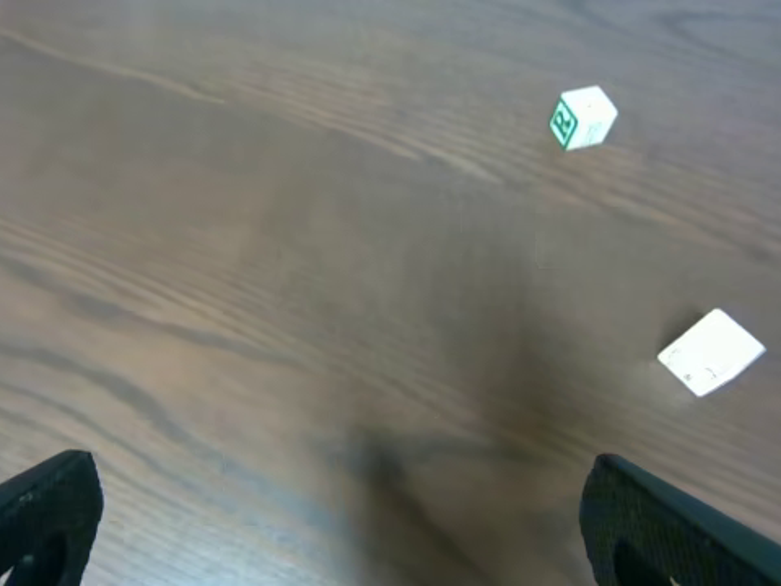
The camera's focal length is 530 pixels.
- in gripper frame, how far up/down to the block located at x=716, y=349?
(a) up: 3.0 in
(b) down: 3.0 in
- (b)
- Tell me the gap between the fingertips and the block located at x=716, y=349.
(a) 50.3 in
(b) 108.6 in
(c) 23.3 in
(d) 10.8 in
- (d)
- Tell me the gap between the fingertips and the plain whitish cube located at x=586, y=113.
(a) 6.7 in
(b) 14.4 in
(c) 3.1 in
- (b)
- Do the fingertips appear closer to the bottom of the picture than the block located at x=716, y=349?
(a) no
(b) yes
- (b)
